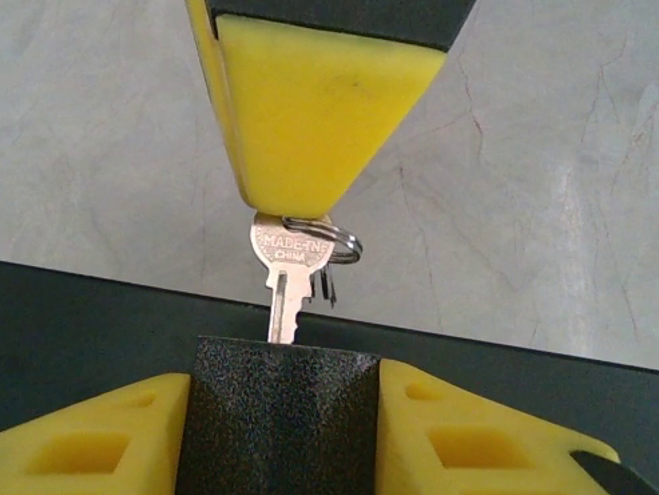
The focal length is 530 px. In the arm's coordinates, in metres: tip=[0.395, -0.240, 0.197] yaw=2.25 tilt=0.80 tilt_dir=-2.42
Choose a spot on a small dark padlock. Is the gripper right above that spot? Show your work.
Small dark padlock: at (280, 434)
Going straight down, the gripper lands at: (276, 399)
Offset right in the image ~ 0.001 m
Offset up in the image ~ -0.006 m
Image right, in the arm's axes = (cos(yaw), sin(yaw)) = (cos(2.25), sin(2.25)) = (-0.628, 0.778)
Image up, in the arm's axes = (-sin(yaw), cos(yaw)) = (-0.778, -0.628)
Move = offset right * image right + offset up * image up = 0.001 * (-0.628, 0.778) + (-0.006) * (-0.778, -0.628) = (0.004, 0.005) m
New position = tip + move = (0.395, -0.240) + (0.004, 0.005) = (0.399, -0.235) m
Distance to move = sqrt(0.004**2 + 0.005**2) = 0.006 m
Lined up (within 0.02 m)? 0.006 < 0.02, so yes
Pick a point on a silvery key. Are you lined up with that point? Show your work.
Silvery key: at (288, 260)
Going straight down, the gripper lands at: (276, 399)
Offset right in the image ~ 0.002 m
Offset up in the image ~ 0.024 m
Image right, in the arm's axes = (cos(yaw), sin(yaw)) = (cos(2.25), sin(2.25)) = (-0.628, 0.778)
Image up, in the arm's axes = (-sin(yaw), cos(yaw)) = (-0.778, -0.628)
Move = offset right * image right + offset up * image up = 0.002 * (-0.628, 0.778) + 0.024 * (-0.778, -0.628) = (-0.020, -0.014) m
New position = tip + move = (0.395, -0.240) + (-0.020, -0.014) = (0.375, -0.254) m
Distance to move = sqrt((-0.020)**2 + (-0.014)**2) = 0.024 m
Lined up (within 0.02 m)? 0.024 >= 0.02, so no
